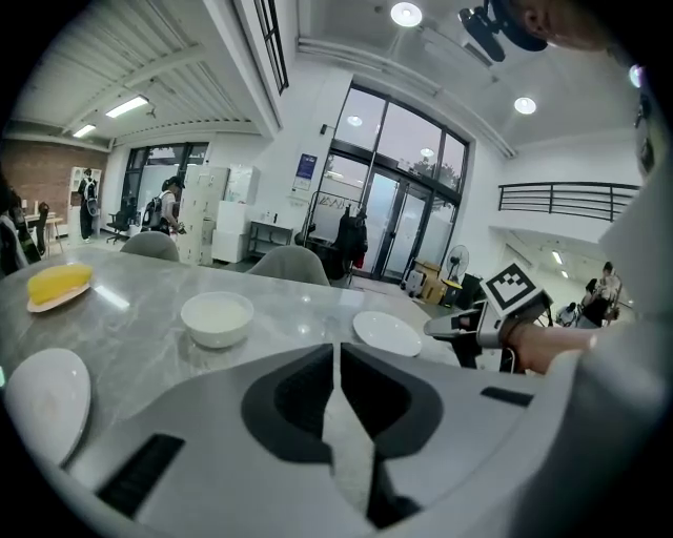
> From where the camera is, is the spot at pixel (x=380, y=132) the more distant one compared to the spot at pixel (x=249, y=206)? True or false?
True
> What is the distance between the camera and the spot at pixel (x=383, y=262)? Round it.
3.6 metres
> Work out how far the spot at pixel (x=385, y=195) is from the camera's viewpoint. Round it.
3.2 metres
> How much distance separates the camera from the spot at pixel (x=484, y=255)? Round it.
3.2 metres
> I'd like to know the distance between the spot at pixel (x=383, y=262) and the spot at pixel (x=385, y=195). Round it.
1.5 metres
